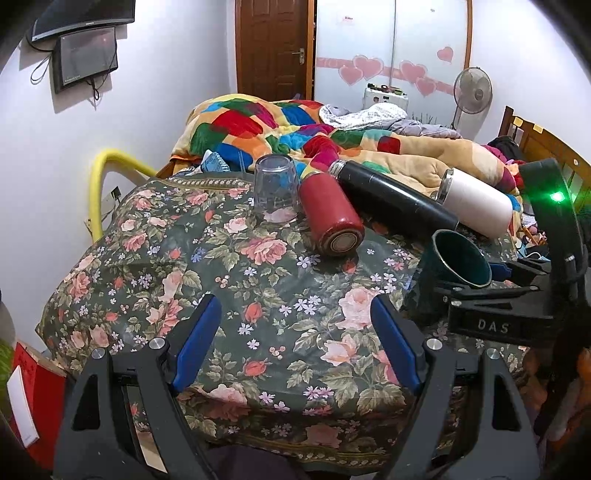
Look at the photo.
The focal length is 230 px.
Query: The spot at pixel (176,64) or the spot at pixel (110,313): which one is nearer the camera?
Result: the spot at pixel (110,313)
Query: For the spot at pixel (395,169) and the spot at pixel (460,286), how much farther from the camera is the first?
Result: 510mm
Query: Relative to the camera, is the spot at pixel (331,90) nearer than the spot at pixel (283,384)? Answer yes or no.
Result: no
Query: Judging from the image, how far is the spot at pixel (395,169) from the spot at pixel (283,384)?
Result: 663mm
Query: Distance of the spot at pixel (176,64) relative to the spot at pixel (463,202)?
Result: 2036mm
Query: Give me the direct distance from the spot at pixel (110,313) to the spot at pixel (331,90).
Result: 2222mm
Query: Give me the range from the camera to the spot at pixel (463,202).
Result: 283mm
